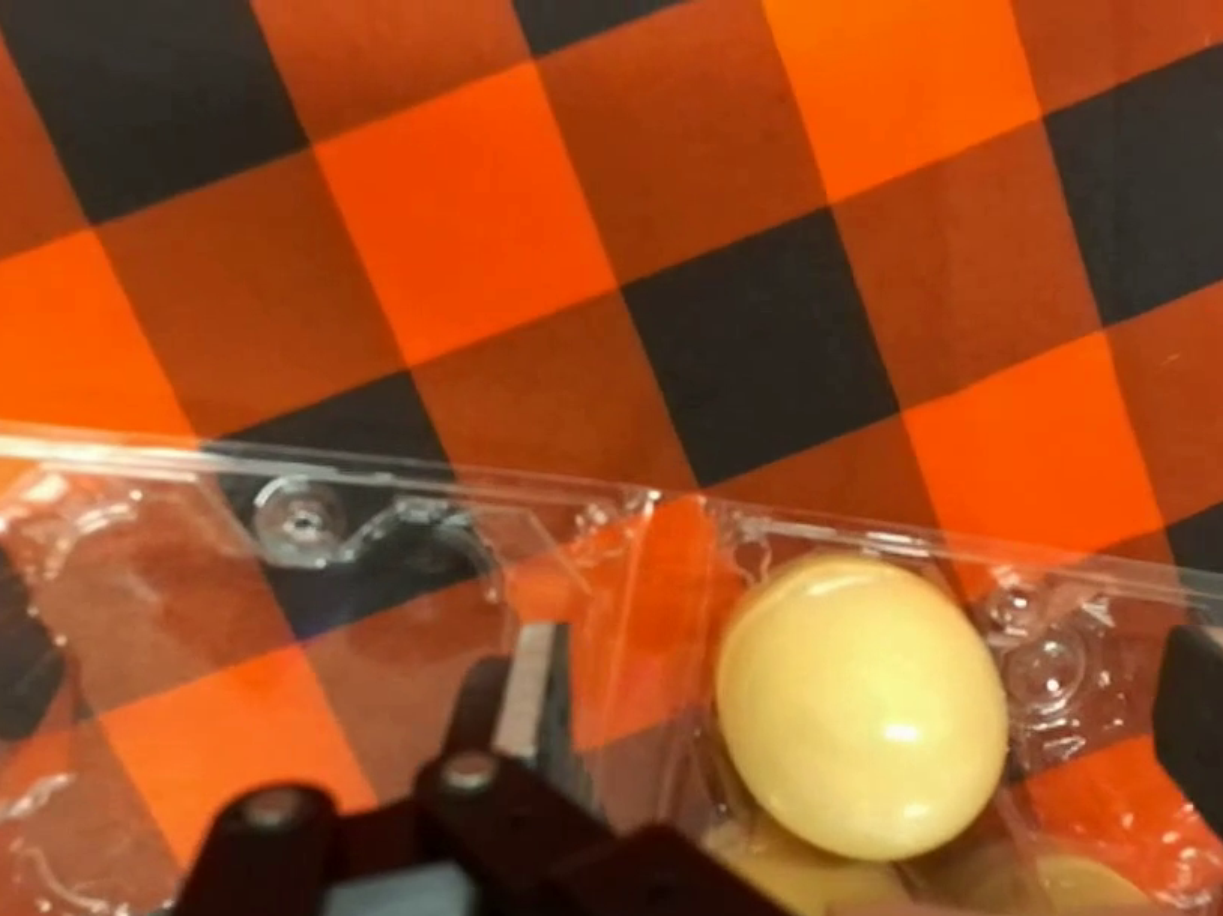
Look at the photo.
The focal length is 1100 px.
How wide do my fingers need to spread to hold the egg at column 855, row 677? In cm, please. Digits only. 4.3
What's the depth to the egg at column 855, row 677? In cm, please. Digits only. 16.1
